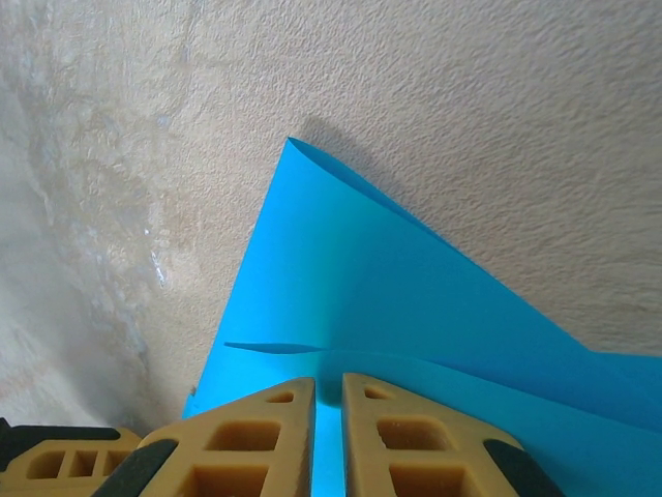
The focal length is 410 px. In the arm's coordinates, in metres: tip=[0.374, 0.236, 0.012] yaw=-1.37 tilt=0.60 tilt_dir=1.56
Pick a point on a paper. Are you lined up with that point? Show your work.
Paper: at (348, 287)
Where the gripper would land if it went straight down: (331, 393)
Error right in the picture: about 0.005 m
Error up in the picture: about 0.030 m
Picture right, in the arm's axes = (cos(yaw), sin(yaw)) = (cos(-1.37), sin(-1.37)) = (0.199, -0.980)
Picture up, in the arm's axes = (-sin(yaw), cos(yaw)) = (0.980, 0.199)
Move = error right * picture right + error up * picture up = 0.005 * (0.199, -0.980) + 0.030 * (0.980, 0.199) = (0.030, 0.001) m
New position = tip + move = (0.374, 0.236) + (0.030, 0.001) = (0.404, 0.237) m
Distance to move = sqrt(0.030^2 + 0.001^2) = 0.030 m
Lined up (within 0.02 m)? 0.030 >= 0.02, so no
